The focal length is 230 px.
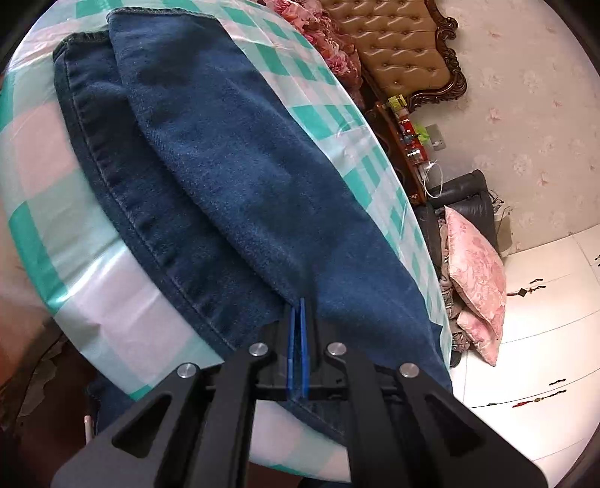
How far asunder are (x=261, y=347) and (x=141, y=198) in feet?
0.32

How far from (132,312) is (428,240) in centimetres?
95.4

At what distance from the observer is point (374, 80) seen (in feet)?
3.62

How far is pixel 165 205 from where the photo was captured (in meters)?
0.11

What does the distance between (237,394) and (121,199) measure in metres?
0.11

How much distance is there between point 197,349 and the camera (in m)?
0.11

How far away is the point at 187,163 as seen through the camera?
11.4 cm

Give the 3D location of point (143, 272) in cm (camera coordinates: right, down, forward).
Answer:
(-8.2, 1.5, 10.0)

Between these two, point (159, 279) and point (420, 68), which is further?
point (420, 68)

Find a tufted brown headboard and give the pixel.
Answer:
(398, 45)

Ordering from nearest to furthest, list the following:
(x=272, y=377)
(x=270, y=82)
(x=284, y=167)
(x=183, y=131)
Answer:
1. (x=272, y=377)
2. (x=183, y=131)
3. (x=284, y=167)
4. (x=270, y=82)

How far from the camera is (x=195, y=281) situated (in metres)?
0.12

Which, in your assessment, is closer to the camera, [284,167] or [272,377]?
[272,377]

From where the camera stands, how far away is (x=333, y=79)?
1.524 ft

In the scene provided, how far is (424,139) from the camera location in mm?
1163

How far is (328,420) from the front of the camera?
14.5cm

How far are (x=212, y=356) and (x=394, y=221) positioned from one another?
411mm

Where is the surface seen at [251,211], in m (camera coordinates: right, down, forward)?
(-0.029, -0.019, 0.134)
